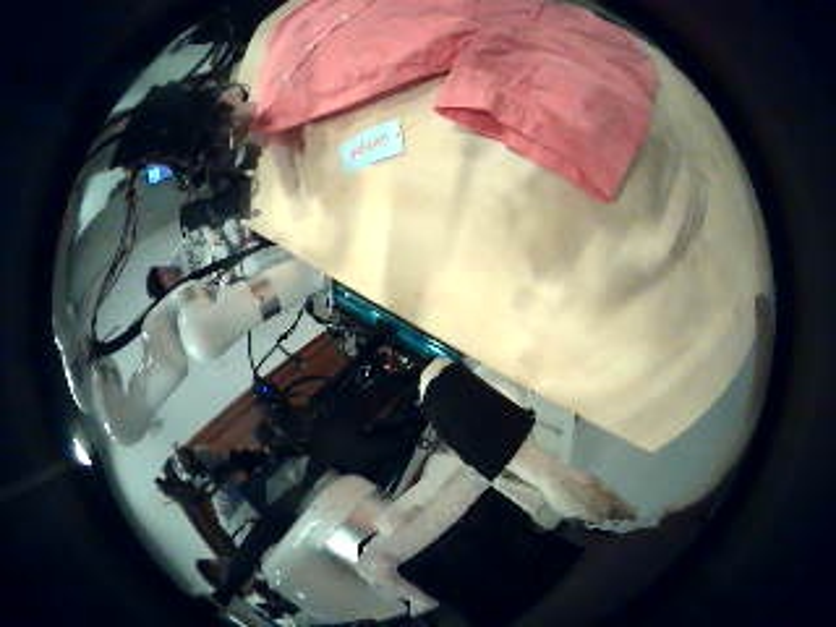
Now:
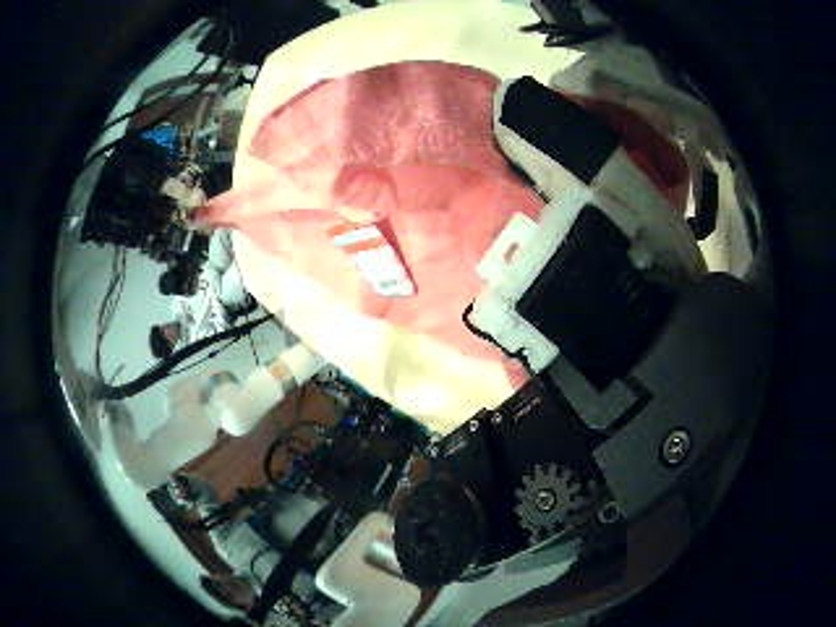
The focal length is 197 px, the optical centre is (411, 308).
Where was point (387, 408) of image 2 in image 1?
[395, 337]
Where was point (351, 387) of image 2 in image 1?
[352, 316]
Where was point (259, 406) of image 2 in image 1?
[230, 322]
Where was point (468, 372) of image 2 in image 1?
[498, 198]
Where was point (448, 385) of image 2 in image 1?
[468, 239]
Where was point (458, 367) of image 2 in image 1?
[479, 192]
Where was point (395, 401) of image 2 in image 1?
[396, 303]
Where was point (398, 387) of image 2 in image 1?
[397, 274]
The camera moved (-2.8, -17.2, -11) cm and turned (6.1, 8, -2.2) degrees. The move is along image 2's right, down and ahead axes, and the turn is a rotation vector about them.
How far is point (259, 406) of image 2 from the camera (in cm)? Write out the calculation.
Same point in image 1: (230, 322)
Lens distortion: too large to triangulate
Depth ≈ 32.6 cm
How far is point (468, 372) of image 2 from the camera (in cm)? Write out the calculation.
Same point in image 1: (498, 198)
Lens distortion: too large to triangulate
Depth ≈ 28.0 cm
